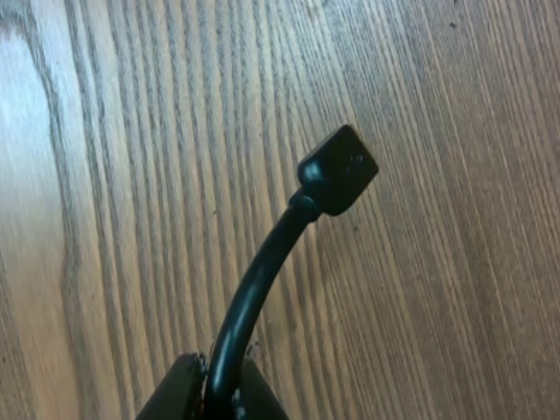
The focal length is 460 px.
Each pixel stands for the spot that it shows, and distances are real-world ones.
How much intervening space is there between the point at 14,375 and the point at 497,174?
0.770ft

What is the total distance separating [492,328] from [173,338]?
0.13 meters

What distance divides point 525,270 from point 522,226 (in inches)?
0.68

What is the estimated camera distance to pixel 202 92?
0.20 metres

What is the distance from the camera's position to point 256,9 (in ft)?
0.64

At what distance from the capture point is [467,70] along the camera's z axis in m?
0.19

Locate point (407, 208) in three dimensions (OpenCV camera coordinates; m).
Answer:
(0.051, 0.000, 0.194)

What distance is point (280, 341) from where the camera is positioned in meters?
0.20

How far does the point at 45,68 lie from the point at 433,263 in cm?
19.2

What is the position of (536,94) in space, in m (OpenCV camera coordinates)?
(0.098, -0.045, 0.191)

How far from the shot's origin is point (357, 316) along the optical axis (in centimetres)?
19.7

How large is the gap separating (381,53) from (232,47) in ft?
0.20

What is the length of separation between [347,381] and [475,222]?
8.3 cm

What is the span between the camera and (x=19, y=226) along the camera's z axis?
20.5cm

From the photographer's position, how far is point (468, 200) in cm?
19.3

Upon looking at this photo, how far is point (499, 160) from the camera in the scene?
192mm

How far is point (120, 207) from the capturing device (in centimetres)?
20.2

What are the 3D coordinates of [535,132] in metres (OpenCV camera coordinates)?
(0.097, -0.030, 0.191)
